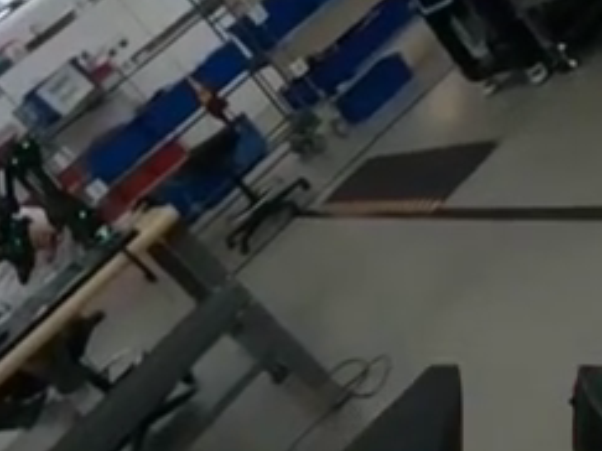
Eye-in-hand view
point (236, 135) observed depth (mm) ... 5318
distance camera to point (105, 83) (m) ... 5.306
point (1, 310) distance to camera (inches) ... 107.6
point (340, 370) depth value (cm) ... 282.1
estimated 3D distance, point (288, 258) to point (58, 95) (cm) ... 193.3
